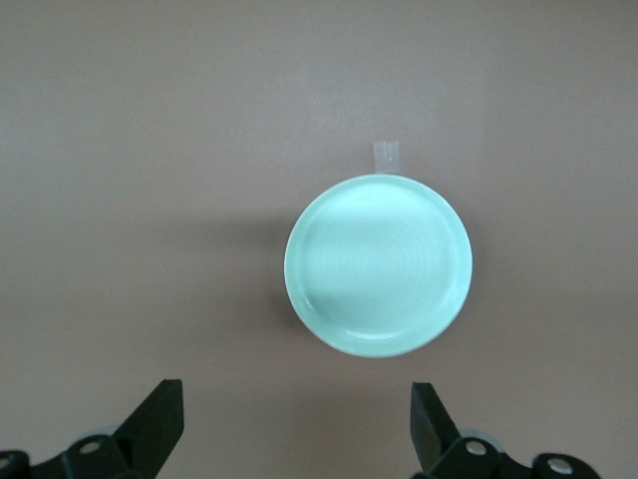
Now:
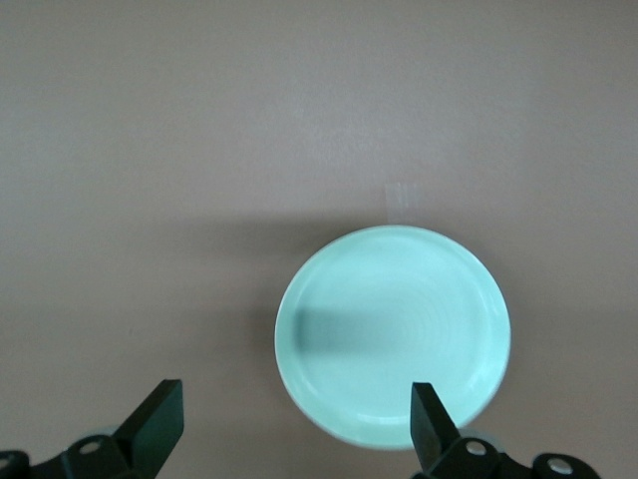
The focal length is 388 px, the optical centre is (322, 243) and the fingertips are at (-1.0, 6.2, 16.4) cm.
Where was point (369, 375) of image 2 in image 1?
[360, 300]
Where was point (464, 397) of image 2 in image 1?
[437, 314]
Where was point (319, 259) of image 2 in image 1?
[318, 204]
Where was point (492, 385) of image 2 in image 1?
[459, 304]
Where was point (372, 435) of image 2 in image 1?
[363, 347]
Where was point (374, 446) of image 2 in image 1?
[365, 355]
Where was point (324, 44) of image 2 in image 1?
[324, 27]
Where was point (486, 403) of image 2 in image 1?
[455, 316]
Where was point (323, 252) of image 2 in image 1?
[321, 198]
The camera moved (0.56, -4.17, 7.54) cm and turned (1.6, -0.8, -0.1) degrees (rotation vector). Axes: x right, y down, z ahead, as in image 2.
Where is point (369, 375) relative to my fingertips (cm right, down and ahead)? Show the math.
Same point in image 1: (360, 300)
Lens distortion: small
With the camera's turn undone = (360, 300) rotated by (-1.6, 0.8, 0.1) degrees = (366, 311)
Shift in y = 311 - 375 = -64 px
Pixels from centre = 311 - 243 = 68 px
Depth = (focal length * move down - pixels from centre * move ahead) / shift = (388 * (-4.17) - 68 * 7.54) / (-64) = (-1617.96 - 512.72) / (-64) = -2130.68 / (-64) = 33.3 cm
Right of the camera = (x - centre x) * depth / focal length = (369 - 322) * 33.3 / 388 = 4.0 cm
Down from the camera = (y - centre y) * depth / focal length = (375 - 243) * 33.3 / 388 = 11.3 cm
Offset = (right, down, depth) - fingertips = (4.0, 11.3, 33.3) - (-1.0, 6.2, 16.4) = (5.0, 5.1, 16.9) cm
If I closed now, would that point be between the fingertips? no
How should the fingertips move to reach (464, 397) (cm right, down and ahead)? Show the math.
Same point in image 1: (437, 314)
Lens distortion: small
With the camera's turn undone = (437, 314) rotated by (-1.6, 0.8, 0.1) degrees = (443, 326)
Shift in y = 326 - 397 = -71 px
Pixels from centre = 326 - 243 = 83 px
Depth = (focal length * move down - pixels from centre * move ahead) / shift = (388 * (-4.17) - 83 * 7.54) / (-71) = (-1617.96 - 625.82) / (-71) = -2243.78 / (-71) = 31.6 cm
Right of the camera ~ 11.7 cm
Down from the camera ~ 12.7 cm
Offset = (right, down, depth) - fingertips = (11.7, 12.7, 31.6) - (-1.0, 6.2, 16.4) = (12.7, 6.5, 15.2) cm
If I closed now, would that point be between the fingertips? no
